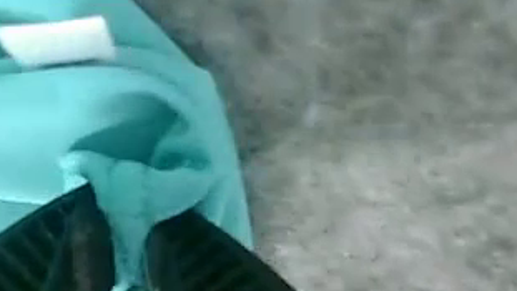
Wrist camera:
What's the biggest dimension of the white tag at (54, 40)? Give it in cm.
1.8
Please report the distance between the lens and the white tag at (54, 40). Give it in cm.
11.6
